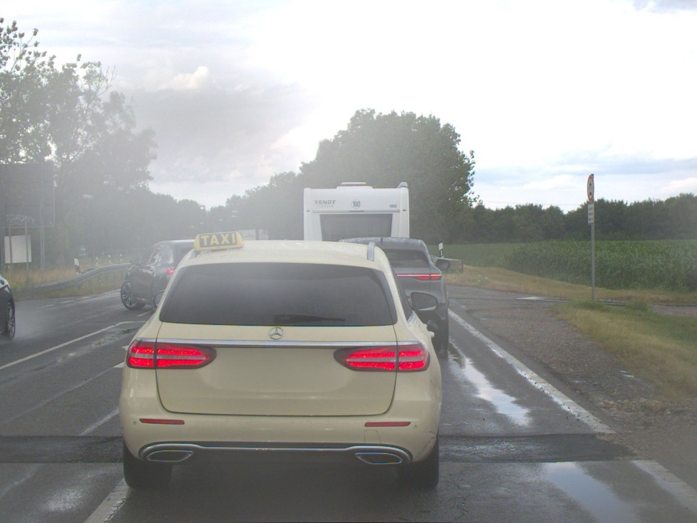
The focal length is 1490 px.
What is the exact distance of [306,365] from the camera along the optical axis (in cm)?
774

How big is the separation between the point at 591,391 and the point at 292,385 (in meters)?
8.24

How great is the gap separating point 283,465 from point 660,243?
5104 centimetres

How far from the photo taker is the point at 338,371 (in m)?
7.71

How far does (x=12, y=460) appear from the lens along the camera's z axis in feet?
33.2

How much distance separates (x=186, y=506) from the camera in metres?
7.96

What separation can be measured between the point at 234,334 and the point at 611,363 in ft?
38.9

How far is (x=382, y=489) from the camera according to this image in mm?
8567

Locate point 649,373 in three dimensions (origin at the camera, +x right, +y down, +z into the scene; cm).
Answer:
(350, 129, 1735)

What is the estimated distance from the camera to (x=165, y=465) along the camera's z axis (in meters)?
7.65

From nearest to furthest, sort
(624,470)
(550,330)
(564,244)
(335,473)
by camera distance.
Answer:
(335,473)
(624,470)
(550,330)
(564,244)

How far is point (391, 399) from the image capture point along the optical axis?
7.72m

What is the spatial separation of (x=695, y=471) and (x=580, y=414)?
2.84m

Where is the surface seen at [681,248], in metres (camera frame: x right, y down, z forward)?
(11.46, -0.45, 51.46)

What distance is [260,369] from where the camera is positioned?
7738mm

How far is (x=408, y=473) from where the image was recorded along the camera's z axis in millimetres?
7645

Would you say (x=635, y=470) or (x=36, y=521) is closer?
(x=36, y=521)

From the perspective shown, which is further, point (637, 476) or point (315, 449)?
point (637, 476)

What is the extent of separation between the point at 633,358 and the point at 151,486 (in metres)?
12.5

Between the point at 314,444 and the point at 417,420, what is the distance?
55 cm

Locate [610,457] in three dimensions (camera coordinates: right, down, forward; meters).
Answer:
(1.82, 1.36, 10.41)

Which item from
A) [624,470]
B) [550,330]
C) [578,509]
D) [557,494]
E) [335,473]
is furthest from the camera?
[550,330]

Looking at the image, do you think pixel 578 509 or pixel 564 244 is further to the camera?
pixel 564 244
